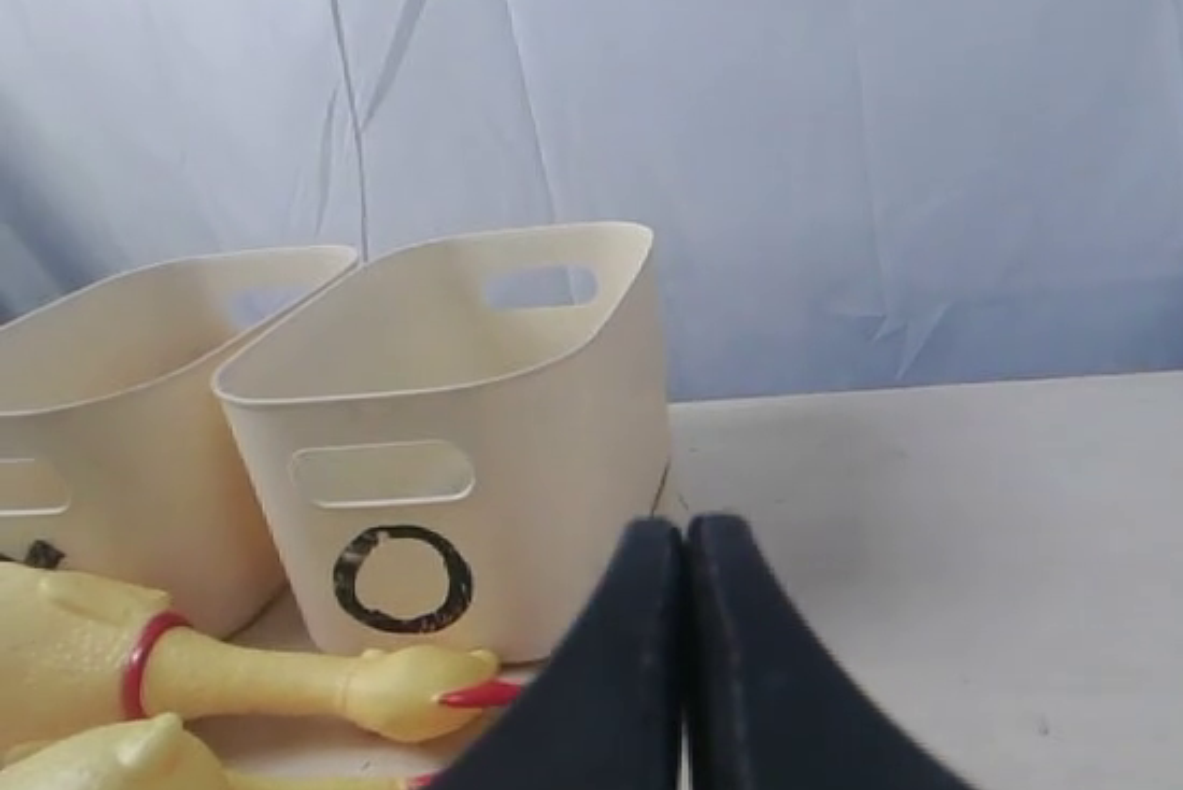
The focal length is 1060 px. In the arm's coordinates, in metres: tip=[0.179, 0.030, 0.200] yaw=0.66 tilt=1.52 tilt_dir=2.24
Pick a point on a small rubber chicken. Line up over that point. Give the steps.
Small rubber chicken: pixel (97, 651)
Where the gripper would land: below the image
Error right in the image ~ -0.265 m
Error up in the image ~ 0.254 m
Image right, in the arm's axes = (cos(yaw), sin(yaw)) = (cos(0.66), sin(0.66)) = (0.790, 0.613)
Image up, in the arm's axes = (-sin(yaw), cos(yaw)) = (-0.613, 0.790)
Move = error right * image right + error up * image up = -0.265 * (0.790, 0.613) + 0.254 * (-0.613, 0.790) = (-0.365, 0.038) m
Goal = tip + move = (0.179, 0.030) + (-0.365, 0.038) = (-0.186, 0.068) m
Length of the move = sqrt((-0.365)**2 + 0.038**2) = 0.367 m
Already lined up (within 0.02 m)? 0.367 >= 0.02, so no
